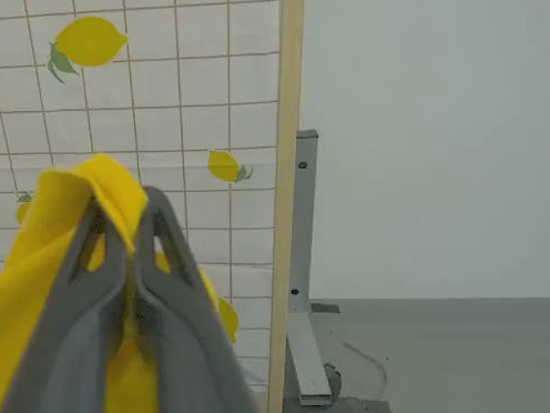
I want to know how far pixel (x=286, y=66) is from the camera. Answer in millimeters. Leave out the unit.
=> 550
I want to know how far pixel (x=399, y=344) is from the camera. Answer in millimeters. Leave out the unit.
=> 980
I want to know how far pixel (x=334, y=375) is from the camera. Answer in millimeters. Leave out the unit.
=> 846
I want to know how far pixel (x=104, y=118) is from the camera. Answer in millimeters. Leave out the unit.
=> 552
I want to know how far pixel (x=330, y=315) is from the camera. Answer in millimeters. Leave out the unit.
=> 955
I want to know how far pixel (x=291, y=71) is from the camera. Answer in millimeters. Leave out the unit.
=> 553
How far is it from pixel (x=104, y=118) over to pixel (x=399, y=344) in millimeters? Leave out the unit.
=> 636
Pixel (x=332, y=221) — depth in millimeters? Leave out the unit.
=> 844
